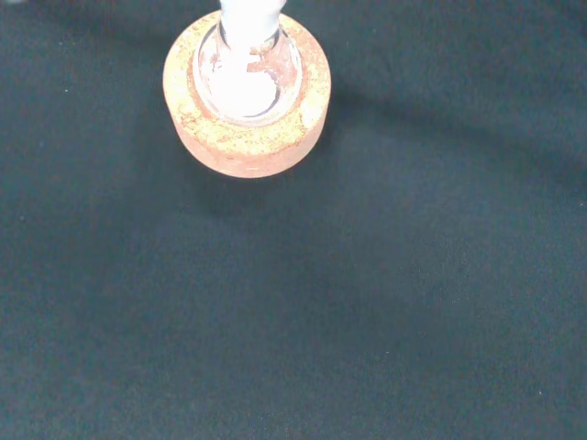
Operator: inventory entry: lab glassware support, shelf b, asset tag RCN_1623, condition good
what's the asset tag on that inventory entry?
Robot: the asset tag is RCN_1623.
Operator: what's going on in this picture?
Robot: a clear glass vessel with a bright glare on it is sitting in a cork ring near the top of a dark, mostly empty surface.
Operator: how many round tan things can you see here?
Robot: there's just one.
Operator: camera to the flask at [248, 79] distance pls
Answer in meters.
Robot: Approx. 0.248 m
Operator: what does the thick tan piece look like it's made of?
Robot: it looks like it's made of cork.
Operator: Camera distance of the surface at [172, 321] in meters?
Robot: Approx. 0.259 m
